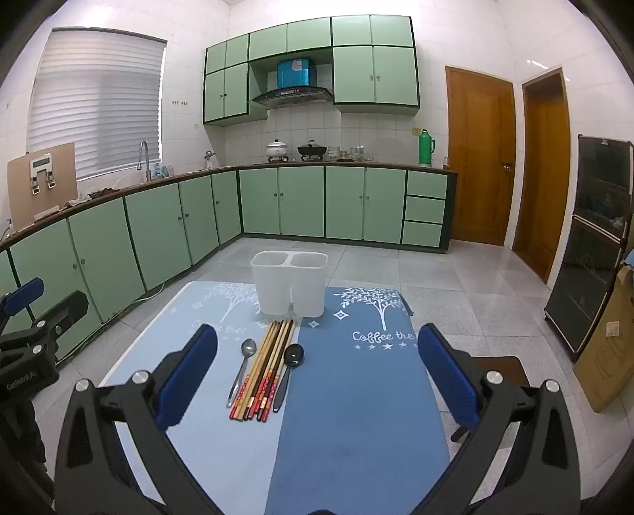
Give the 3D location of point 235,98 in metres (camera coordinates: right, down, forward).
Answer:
(-0.883, -1.727, 2.095)

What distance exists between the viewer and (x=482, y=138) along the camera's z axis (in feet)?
6.475

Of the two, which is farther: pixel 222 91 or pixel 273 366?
pixel 222 91

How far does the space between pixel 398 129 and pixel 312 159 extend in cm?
100.3

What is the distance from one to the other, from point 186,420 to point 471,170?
2.943 m

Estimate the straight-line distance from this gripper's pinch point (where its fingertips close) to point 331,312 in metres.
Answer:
0.403

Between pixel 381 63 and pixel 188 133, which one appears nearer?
pixel 381 63

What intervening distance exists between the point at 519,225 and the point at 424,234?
1.332 metres

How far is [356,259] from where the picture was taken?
6.621 feet

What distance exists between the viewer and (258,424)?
27.4cm

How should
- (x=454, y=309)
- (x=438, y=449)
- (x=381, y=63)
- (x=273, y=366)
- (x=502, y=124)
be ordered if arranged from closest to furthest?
(x=438, y=449) → (x=273, y=366) → (x=454, y=309) → (x=381, y=63) → (x=502, y=124)

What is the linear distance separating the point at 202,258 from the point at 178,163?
3.667 feet

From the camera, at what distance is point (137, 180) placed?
1628 mm

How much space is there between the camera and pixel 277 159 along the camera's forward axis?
7.881 ft

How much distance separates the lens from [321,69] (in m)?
2.131

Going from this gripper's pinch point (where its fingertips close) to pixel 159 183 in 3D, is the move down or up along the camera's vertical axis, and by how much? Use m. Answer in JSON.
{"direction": "up", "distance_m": 0.571}

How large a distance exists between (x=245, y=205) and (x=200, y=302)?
2.087m

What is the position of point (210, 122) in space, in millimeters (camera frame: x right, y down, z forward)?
(-1255, -1596, 2315)

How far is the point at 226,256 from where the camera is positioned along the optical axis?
83.32 inches

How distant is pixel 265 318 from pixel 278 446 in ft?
0.957

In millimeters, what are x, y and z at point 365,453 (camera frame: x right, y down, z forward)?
(60, 247, 231)

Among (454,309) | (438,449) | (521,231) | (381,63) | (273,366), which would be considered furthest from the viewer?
(521,231)

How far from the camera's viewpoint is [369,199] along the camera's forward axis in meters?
2.103

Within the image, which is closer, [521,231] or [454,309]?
[454,309]

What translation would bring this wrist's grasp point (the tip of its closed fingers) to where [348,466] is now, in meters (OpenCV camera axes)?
(0.037, 0.218, 0.086)

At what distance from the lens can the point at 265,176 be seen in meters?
2.275

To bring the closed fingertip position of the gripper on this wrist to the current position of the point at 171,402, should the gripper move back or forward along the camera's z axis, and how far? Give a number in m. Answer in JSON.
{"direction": "back", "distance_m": 0.068}
